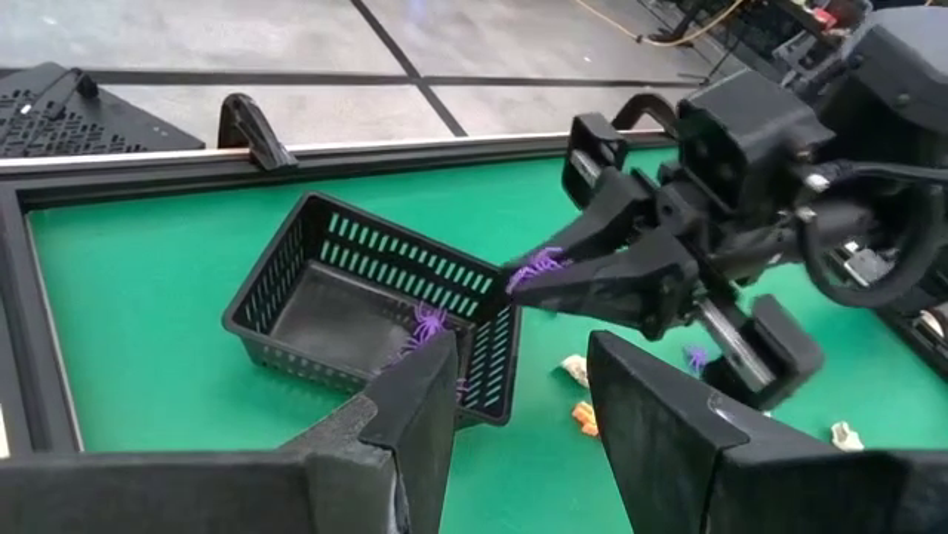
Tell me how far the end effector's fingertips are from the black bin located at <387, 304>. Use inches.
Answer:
9.6 inches
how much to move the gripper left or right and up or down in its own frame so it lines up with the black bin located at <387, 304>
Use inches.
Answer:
3.0 inches to the left and 3.3 inches down
